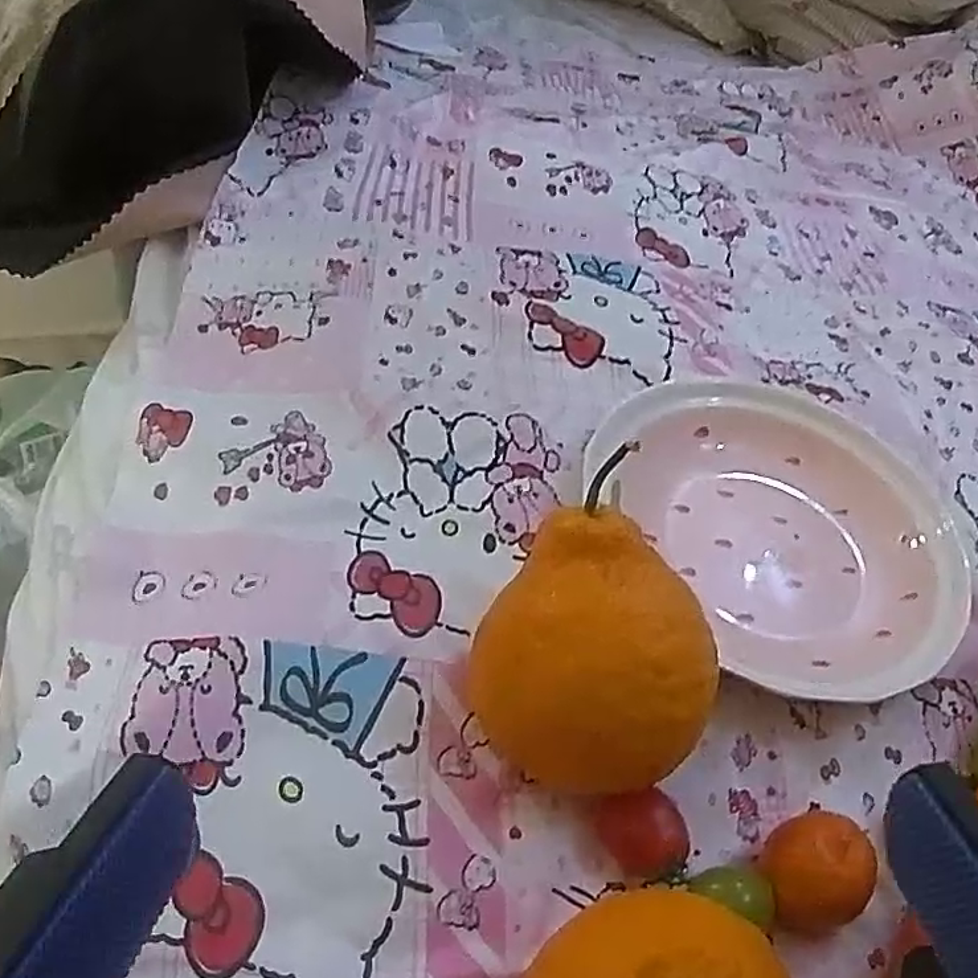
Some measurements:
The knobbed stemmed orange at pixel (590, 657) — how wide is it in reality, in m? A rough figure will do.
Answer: 0.08
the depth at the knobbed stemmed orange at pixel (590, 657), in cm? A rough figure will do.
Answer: 25
